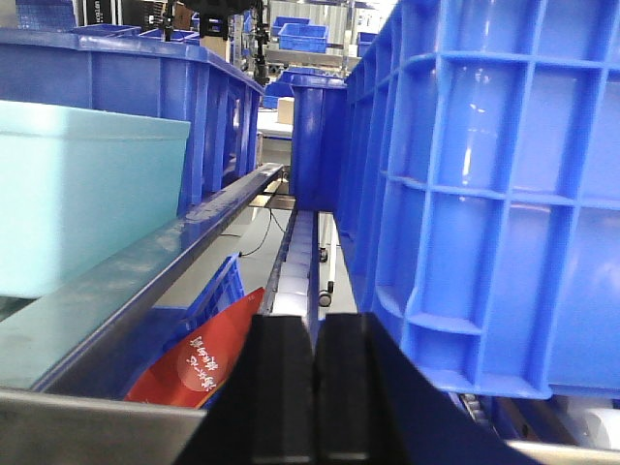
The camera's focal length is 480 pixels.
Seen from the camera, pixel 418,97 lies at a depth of 0.205 meters.
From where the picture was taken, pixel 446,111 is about 0.186 meters away.
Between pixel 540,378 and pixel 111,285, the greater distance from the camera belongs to pixel 111,285.
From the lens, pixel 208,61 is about 0.464 meters away.
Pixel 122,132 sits 0.304 meters from the camera.
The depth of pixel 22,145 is 0.229 meters.
